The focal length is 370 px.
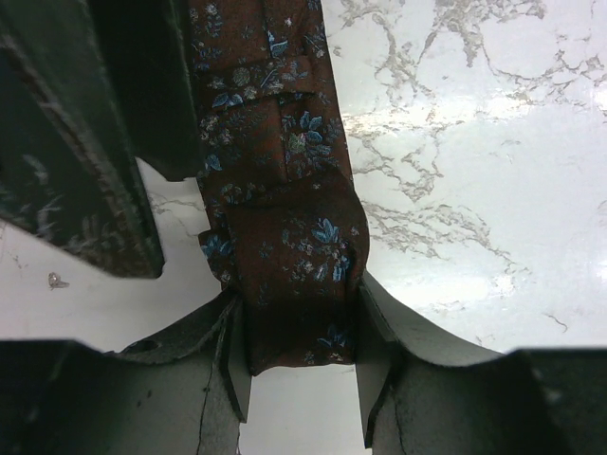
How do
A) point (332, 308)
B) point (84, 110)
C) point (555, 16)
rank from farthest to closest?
point (555, 16), point (332, 308), point (84, 110)

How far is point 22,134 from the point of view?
62 mm

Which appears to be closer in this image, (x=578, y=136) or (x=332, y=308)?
(x=332, y=308)

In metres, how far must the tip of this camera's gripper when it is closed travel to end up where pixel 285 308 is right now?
0.03

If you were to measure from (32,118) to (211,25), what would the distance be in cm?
9.8

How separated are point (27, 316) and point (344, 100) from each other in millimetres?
169

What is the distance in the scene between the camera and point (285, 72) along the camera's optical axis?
14.0 cm

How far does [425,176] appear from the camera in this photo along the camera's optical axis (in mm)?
159

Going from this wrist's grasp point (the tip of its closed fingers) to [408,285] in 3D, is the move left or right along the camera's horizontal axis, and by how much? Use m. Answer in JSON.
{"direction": "right", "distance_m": 0.045}

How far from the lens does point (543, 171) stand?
0.522ft

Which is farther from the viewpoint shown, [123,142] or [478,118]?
[478,118]

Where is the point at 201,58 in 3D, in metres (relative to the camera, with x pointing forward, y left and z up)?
(0.141, 0.041, 0.065)

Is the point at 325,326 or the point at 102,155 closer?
the point at 102,155

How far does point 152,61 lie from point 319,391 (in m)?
0.15

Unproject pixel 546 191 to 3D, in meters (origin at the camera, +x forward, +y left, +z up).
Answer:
(0.160, -0.103, 0.016)

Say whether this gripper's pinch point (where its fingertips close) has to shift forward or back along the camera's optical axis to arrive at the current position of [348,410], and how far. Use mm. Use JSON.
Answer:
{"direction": "forward", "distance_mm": 21}

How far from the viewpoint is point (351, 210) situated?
12.9 centimetres

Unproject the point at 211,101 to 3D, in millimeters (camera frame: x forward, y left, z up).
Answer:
(140, 37, 48)

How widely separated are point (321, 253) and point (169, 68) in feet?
0.23

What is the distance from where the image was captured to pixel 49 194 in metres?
0.07

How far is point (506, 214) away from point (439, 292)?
0.04 metres

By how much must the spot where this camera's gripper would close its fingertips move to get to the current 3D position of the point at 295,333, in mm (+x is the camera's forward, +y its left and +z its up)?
(-26, 3, -16)

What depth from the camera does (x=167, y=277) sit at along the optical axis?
0.537 ft

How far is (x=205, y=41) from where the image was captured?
13.9 centimetres

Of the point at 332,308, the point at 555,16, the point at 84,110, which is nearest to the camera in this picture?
the point at 84,110

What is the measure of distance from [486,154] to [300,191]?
0.275 ft

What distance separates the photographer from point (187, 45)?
112 millimetres
